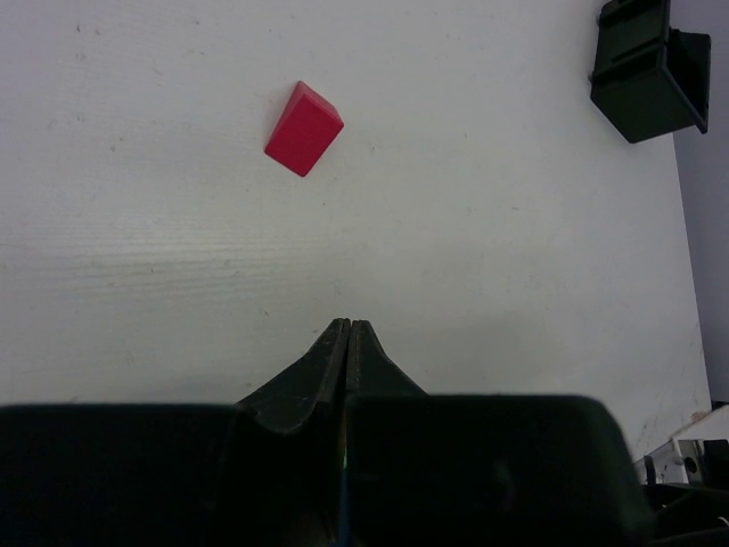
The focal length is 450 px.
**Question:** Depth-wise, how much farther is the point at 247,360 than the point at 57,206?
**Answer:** Along the optical axis, the point at 247,360 is offset behind the point at 57,206 by 4.4 cm.

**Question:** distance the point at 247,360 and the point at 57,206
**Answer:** The Euclidean distance from the point at 247,360 to the point at 57,206 measures 11.6 cm.

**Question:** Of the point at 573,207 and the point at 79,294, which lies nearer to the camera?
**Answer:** Looking at the point at 573,207 and the point at 79,294, what sits nearer the lens is the point at 79,294.

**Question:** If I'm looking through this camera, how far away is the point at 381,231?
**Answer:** The z-distance from the camera to the point at 381,231 is 30.7 cm.

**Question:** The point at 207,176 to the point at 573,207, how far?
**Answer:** Measured point to point, the point at 207,176 and the point at 573,207 are 37.3 cm apart.

